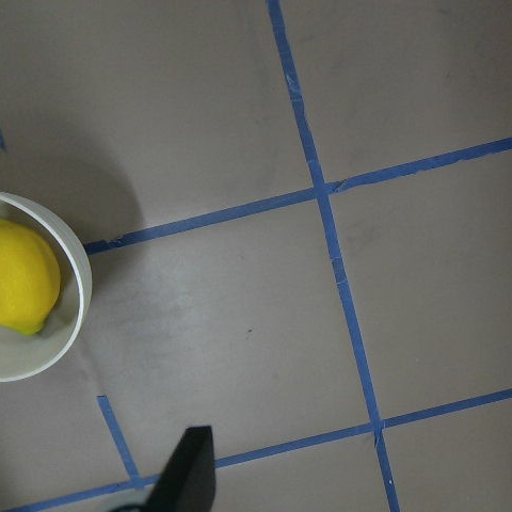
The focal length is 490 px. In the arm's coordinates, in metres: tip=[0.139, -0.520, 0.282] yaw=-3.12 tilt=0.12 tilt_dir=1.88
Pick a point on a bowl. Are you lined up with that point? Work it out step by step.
Bowl: pixel (13, 356)
Spot straight below the gripper: (327, 255)
Gap right in the picture ≈ -0.261 m
Gap up in the picture ≈ -0.068 m
Picture right, in the arm's axes = (cos(yaw), sin(yaw)) = (cos(-3.12), sin(-3.12)) = (-1.000, -0.022)
Picture up, in the arm's axes = (-sin(yaw), cos(yaw)) = (0.022, -1.000)
Move = gap right * picture right + gap up * picture up = -0.261 * (-1.000, -0.022) + (-0.068) * (0.022, -1.000) = (0.260, 0.074) m
New position = tip + move = (0.139, -0.520) + (0.260, 0.074) = (0.399, -0.446) m
Length of the move = sqrt(0.260^2 + 0.074^2) = 0.270 m
Lined up (within 0.02 m)? 0.270 >= 0.02, so no
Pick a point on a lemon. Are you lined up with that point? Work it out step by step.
Lemon: pixel (19, 267)
Spot straight below the gripper: (327, 255)
Gap right in the picture ≈ -0.236 m
Gap up in the picture ≈ 0.010 m (measured parallel to the ground, though from here the point appears below the landing spot)
Picture right, in the arm's axes = (cos(yaw), sin(yaw)) = (cos(-3.12), sin(-3.12)) = (-1.000, -0.022)
Picture up, in the arm's axes = (-sin(yaw), cos(yaw)) = (0.022, -1.000)
Move = gap right * picture right + gap up * picture up = -0.236 * (-1.000, -0.022) + 0.010 * (0.022, -1.000) = (0.236, -0.005) m
New position = tip + move = (0.139, -0.520) + (0.236, -0.005) = (0.375, -0.525) m
Length of the move = sqrt(0.236^2 + (-0.005)^2) = 0.236 m
Lined up (within 0.02 m)? 0.236 >= 0.02, so no
